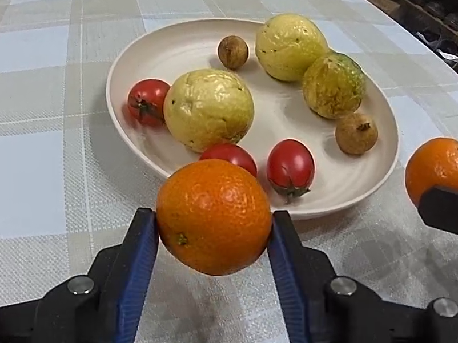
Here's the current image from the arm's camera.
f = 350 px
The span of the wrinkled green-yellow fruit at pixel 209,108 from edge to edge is 2.3 inches.
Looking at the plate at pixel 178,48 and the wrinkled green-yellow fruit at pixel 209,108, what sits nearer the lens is the wrinkled green-yellow fruit.
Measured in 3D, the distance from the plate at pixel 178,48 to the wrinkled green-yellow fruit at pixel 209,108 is 5.5 inches.
